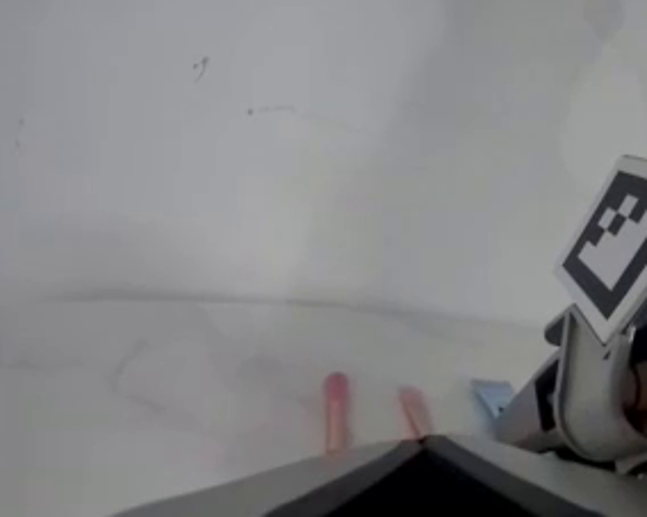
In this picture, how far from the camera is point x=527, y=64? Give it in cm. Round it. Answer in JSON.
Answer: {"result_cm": 27}
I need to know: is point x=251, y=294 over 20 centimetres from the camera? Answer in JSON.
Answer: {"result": true}
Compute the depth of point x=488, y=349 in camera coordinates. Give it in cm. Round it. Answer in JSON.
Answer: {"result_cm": 31}
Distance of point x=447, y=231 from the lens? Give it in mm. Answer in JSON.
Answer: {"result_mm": 336}
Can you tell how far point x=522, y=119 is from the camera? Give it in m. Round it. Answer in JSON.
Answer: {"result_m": 0.29}
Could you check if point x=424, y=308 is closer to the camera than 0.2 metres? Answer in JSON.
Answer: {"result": false}
